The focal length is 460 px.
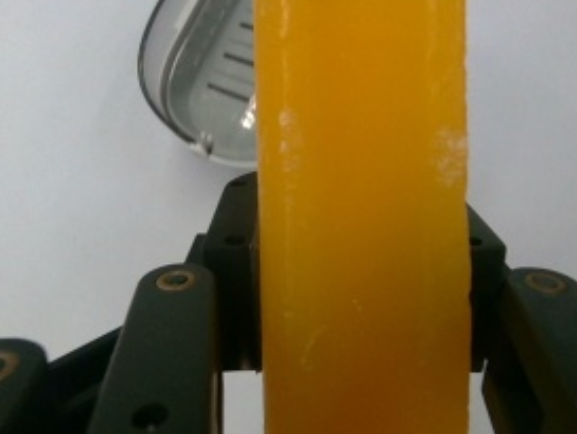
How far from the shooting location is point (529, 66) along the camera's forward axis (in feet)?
0.730

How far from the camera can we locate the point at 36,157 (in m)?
0.257

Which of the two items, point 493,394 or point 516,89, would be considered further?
point 516,89

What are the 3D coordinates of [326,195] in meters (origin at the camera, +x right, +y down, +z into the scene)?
(0.006, -0.003, 0.071)

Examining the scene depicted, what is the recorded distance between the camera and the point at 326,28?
71 millimetres

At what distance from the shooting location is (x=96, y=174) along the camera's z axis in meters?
0.251

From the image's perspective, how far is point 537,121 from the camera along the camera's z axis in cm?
21.9

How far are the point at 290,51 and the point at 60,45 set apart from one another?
0.794ft

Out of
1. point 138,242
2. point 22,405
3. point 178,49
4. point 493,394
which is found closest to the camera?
point 22,405

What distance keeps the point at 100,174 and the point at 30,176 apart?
4.1 centimetres

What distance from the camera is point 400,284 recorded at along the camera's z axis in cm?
7.2

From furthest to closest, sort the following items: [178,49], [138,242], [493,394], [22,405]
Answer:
[138,242] > [178,49] > [493,394] > [22,405]

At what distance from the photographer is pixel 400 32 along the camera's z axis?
7.0 centimetres

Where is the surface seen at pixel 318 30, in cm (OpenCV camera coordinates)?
(0.5, -2.9, 7.1)

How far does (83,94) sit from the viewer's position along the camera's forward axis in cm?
25.7

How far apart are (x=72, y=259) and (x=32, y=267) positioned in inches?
0.92

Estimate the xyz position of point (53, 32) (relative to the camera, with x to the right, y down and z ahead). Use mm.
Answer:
(-133, -104, 265)

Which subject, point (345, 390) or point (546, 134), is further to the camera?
point (546, 134)

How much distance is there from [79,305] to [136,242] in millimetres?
45

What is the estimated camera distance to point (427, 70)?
0.071m

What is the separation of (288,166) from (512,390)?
5.2 cm

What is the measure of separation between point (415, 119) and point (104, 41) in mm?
239
